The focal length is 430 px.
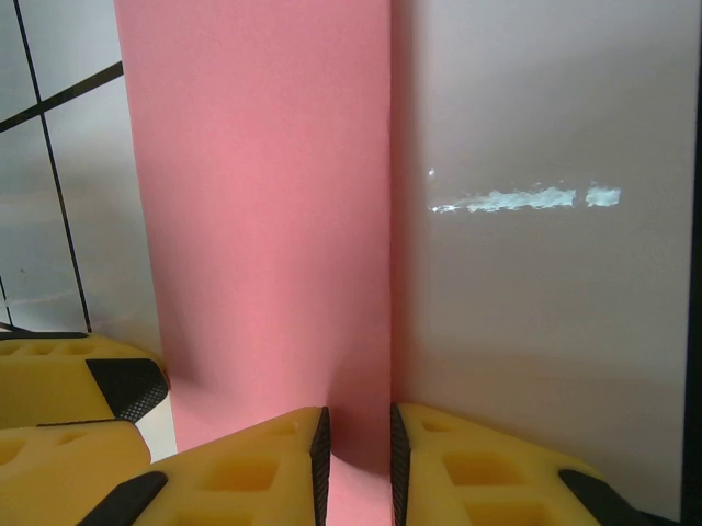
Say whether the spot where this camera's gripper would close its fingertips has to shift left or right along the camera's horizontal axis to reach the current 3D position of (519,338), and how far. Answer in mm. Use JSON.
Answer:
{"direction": "right", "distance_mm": 27}

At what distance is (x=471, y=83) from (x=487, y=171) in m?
0.015

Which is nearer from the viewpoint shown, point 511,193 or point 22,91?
point 511,193

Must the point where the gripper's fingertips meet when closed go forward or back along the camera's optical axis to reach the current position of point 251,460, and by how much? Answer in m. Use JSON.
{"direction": "back", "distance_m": 0.022}

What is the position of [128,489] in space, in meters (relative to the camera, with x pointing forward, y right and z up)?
(0.061, -0.031, -0.031)

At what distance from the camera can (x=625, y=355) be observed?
6.6cm

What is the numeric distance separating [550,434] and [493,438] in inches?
0.46

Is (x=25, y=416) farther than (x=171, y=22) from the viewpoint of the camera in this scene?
Yes

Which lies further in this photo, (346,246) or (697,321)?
(346,246)

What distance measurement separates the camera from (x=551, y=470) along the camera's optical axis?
6.3 cm

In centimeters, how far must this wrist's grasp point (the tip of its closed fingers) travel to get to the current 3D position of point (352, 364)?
1.3

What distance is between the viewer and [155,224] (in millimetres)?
134

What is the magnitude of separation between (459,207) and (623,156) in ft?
0.085

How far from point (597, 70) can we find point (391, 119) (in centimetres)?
3.3

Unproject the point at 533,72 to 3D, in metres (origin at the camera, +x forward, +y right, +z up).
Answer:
(0.066, 0.028, 0.030)

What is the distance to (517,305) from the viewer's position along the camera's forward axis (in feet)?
0.245

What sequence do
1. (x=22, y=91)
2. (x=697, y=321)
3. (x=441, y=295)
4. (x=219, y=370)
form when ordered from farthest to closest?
(x=22, y=91)
(x=219, y=370)
(x=441, y=295)
(x=697, y=321)

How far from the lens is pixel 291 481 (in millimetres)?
62

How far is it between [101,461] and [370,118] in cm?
9.9

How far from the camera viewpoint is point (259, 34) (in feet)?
0.306

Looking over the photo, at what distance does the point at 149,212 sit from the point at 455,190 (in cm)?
10.0

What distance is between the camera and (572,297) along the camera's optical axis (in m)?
0.069

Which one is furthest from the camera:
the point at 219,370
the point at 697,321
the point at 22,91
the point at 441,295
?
the point at 22,91

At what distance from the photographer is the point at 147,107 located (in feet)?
0.405

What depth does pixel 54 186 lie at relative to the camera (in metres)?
0.172

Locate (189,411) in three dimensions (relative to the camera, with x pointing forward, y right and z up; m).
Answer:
(0.146, -0.055, -0.049)

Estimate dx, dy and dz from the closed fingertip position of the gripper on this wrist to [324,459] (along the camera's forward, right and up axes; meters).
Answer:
(-0.002, -0.008, -0.006)
